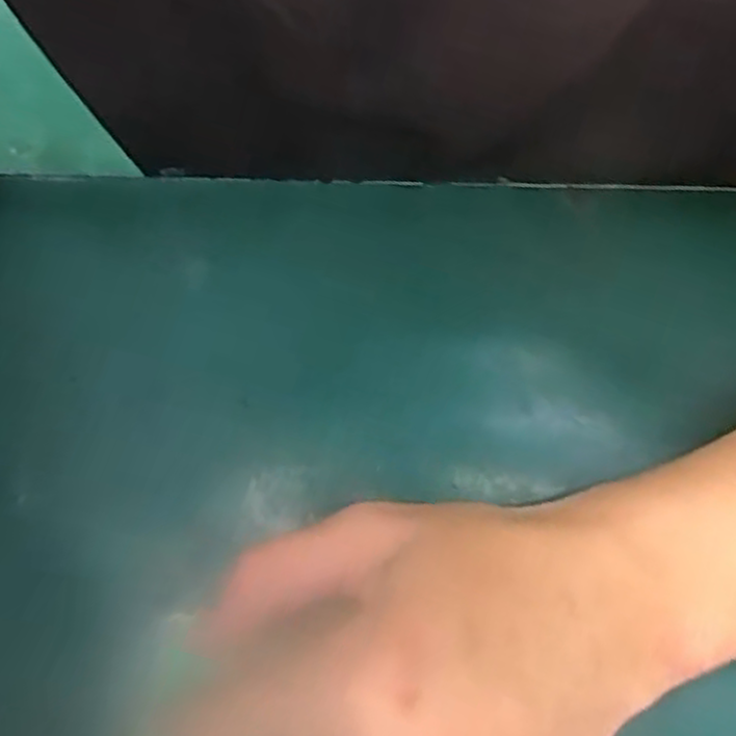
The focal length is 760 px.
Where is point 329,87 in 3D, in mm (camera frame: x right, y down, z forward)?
(-16, -115, 304)

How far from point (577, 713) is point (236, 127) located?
25.9 cm

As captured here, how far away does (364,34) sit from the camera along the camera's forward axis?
27.5 cm

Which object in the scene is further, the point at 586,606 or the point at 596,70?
the point at 596,70

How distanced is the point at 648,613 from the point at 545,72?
181 mm

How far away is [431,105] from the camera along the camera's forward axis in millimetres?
298

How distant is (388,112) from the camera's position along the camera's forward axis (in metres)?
0.310

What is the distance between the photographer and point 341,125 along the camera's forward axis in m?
0.324

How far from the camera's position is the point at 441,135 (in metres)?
0.315

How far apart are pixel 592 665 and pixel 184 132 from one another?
0.873 ft

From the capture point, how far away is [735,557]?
0.695 feet

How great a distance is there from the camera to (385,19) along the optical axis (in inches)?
10.41

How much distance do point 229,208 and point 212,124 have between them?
0.049 meters

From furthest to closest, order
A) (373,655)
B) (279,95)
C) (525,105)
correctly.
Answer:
(279,95) → (525,105) → (373,655)

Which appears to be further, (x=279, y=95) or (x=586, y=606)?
(x=279, y=95)

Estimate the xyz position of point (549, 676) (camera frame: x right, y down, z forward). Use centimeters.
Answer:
(4.8, 7.9, 20.5)

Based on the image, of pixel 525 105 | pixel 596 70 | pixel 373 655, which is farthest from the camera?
pixel 525 105

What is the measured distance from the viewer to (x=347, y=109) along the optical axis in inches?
12.34

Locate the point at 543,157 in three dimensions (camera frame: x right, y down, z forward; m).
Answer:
(0.074, -0.089, 0.309)

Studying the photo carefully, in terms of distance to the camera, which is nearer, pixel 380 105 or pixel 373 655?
pixel 373 655

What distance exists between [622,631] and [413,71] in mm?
206

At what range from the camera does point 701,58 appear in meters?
0.234
